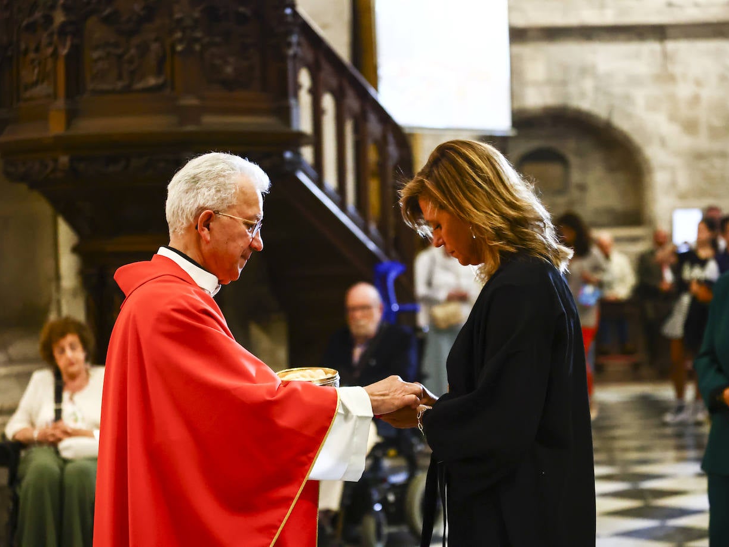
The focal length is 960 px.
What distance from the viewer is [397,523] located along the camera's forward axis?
535 centimetres

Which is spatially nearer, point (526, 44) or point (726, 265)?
point (726, 265)

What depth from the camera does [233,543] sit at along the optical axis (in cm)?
231

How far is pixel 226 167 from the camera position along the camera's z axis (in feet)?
8.17

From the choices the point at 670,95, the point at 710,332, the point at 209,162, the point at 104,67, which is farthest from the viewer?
the point at 670,95

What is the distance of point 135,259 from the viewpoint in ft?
18.5

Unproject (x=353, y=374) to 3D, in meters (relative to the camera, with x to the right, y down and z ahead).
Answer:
(-0.06, 0.56, 5.34)

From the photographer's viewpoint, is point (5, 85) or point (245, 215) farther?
point (5, 85)

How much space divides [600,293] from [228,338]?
6.26m

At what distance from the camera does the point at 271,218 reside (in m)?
5.85

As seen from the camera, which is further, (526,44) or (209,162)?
(526,44)

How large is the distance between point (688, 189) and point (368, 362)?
35.1 feet

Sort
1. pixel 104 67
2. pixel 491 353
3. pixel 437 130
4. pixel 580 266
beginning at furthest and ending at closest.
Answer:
pixel 437 130 > pixel 580 266 > pixel 104 67 > pixel 491 353

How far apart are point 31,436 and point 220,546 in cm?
250

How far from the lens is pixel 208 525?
7.57 feet

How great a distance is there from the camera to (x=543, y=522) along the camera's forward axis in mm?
2105

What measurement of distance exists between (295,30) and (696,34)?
1090 centimetres

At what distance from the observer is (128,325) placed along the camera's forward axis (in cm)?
237

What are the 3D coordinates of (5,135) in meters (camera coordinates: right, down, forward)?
(-1.95, -0.75, 5.17)

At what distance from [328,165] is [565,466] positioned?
631 cm

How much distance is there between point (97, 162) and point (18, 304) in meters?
1.34

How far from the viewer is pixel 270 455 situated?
2.34 metres

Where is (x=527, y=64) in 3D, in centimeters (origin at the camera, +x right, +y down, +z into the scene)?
(248, -318, 1460)
